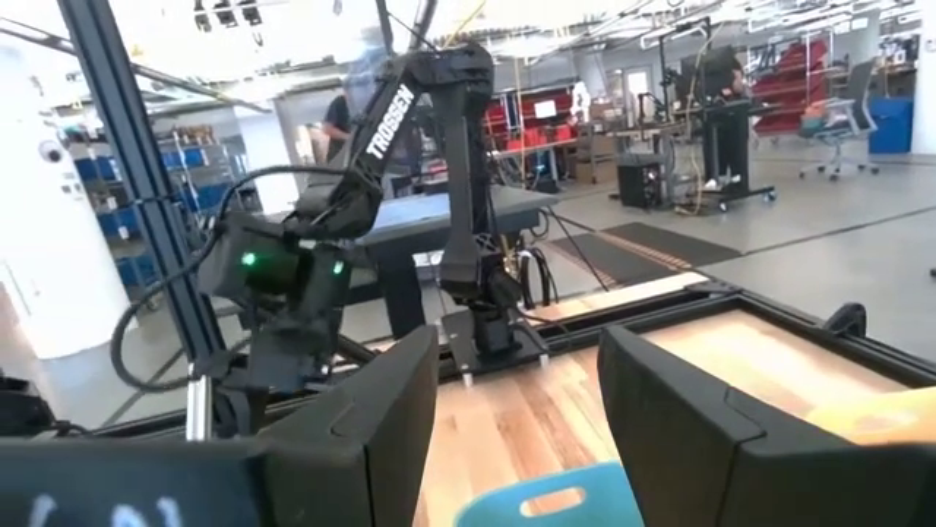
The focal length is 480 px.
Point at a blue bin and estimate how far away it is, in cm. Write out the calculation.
Pixel: (892, 110)
Opposite edges: (891, 98), (891, 152)
Apparent size = 152 - 98 = 54 px
Physical size ~ 52.8 cm
Depth = focal length * physical size / apparent size = 480 * 52.8 / 54 = 469.3 cm
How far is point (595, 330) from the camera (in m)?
0.679
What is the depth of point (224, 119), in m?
4.277
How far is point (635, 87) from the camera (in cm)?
466.2
